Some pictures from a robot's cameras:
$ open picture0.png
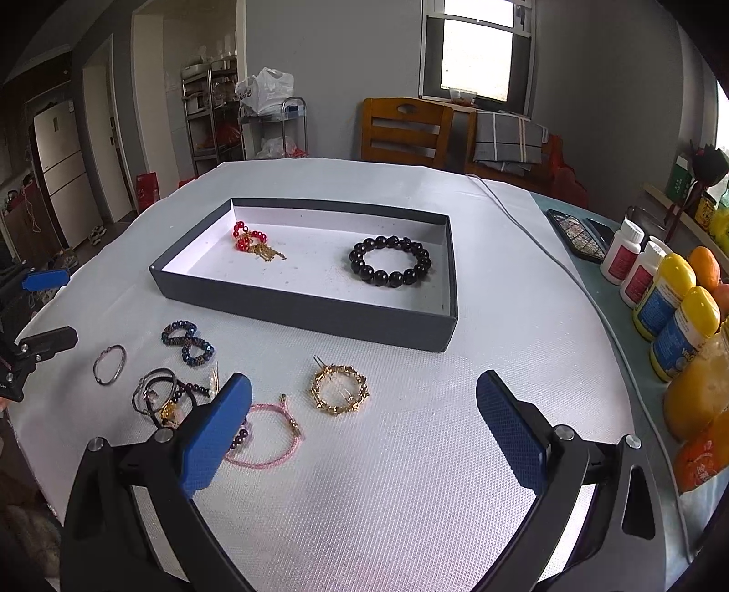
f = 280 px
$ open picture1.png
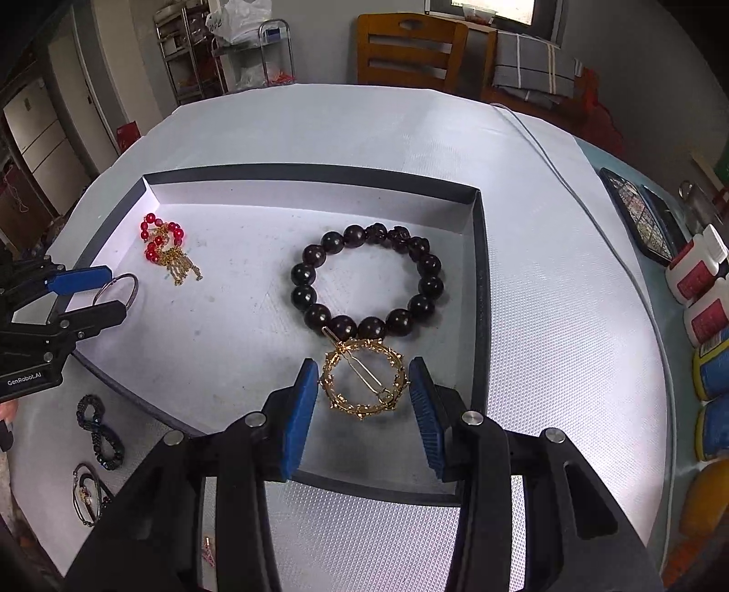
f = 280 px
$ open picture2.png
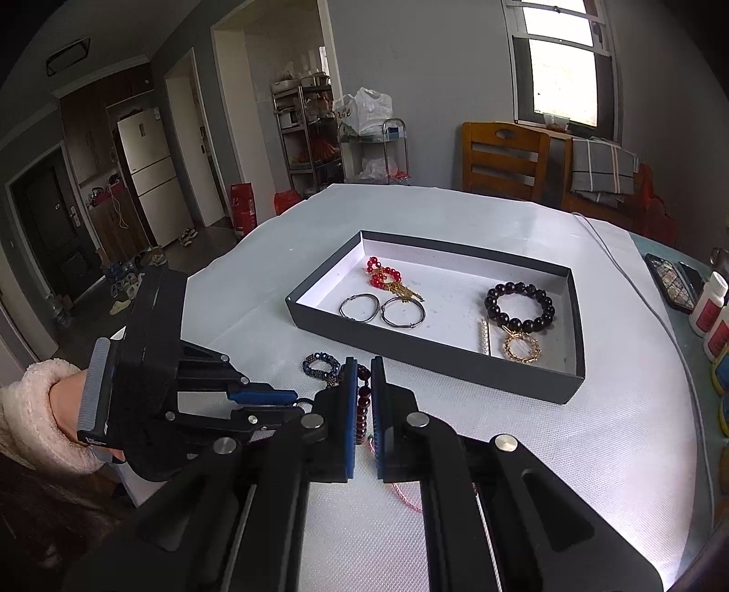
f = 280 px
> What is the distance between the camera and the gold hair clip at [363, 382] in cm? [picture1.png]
13.4 cm.
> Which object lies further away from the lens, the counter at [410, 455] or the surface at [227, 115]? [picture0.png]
The farther one is the surface at [227, 115].
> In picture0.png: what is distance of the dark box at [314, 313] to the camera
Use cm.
It's about 21.3 cm away.
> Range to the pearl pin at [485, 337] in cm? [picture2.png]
About 26.0 cm.
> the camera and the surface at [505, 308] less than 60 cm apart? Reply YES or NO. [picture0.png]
YES
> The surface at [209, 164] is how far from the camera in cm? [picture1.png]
The camera is 25.7 cm from the surface at [209, 164].
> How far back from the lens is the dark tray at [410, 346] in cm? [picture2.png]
Close to 23.5 cm.
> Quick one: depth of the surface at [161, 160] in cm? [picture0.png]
I'd say 172.0 cm.
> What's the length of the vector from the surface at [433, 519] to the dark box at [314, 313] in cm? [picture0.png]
Looks like 16.8 cm.
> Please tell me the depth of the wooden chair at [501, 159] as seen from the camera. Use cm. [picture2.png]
Close to 101.3 cm.
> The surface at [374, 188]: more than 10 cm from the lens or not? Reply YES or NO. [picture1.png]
YES
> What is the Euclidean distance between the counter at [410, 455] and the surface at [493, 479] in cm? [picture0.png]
~6.0 cm
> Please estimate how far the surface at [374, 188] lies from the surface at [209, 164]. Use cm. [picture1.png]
Close to 21.5 cm.
